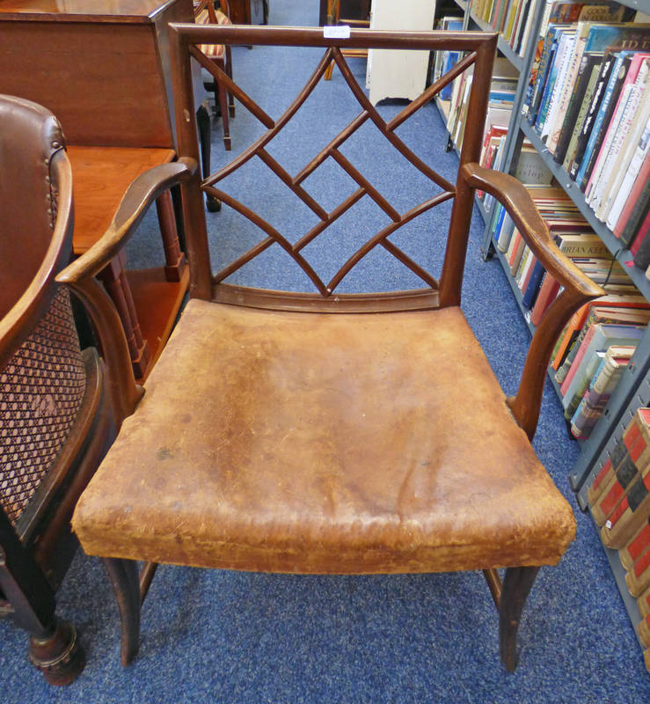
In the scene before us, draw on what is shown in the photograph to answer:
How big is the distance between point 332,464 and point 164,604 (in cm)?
54

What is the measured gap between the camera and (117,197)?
1.19 meters

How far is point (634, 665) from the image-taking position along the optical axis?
0.97 metres

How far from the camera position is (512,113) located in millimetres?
1725

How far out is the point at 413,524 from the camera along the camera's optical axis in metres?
0.67

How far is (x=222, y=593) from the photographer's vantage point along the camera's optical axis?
106cm

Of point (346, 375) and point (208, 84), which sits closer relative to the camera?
point (346, 375)

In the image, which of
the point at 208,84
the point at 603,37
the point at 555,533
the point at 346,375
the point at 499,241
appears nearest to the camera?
the point at 555,533

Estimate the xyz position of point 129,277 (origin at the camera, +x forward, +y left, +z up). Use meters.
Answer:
(1.75, 0.62, 0.24)

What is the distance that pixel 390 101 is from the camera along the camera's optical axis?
328 centimetres

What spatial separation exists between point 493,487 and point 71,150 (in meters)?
1.32

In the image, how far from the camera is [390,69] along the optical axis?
3.11 meters

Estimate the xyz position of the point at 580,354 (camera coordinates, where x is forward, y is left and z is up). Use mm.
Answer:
(1284, -597, -5)

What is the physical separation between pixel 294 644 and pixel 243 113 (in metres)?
2.87

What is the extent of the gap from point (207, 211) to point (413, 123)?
1444mm

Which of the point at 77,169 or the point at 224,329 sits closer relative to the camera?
the point at 224,329

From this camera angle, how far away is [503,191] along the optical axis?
2.66ft

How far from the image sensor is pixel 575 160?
1.30m

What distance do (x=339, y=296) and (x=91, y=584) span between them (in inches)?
28.7

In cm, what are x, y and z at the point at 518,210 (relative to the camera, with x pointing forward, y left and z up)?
(77, -27, 20)

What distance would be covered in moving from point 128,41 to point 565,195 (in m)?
1.24

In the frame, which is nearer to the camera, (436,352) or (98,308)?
(98,308)

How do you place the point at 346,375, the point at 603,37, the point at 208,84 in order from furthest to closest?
1. the point at 208,84
2. the point at 603,37
3. the point at 346,375
